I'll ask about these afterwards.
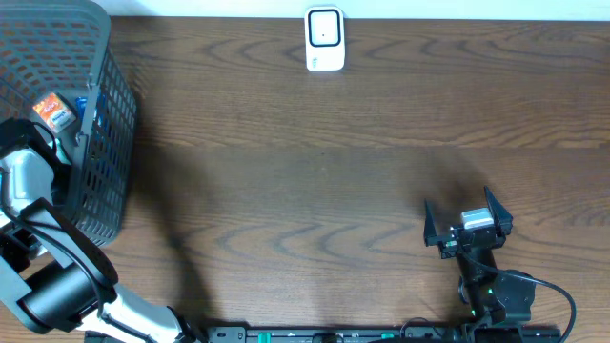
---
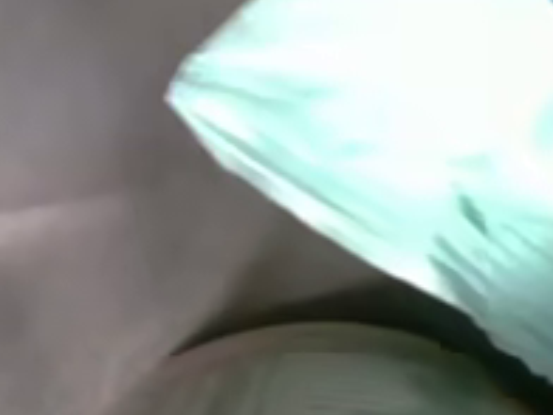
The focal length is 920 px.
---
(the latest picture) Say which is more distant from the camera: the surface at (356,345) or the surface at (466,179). surface at (356,345)
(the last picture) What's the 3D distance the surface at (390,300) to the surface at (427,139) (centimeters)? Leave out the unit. 3
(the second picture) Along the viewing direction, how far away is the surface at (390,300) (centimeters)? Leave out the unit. 10
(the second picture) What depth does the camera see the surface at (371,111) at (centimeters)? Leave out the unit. 7
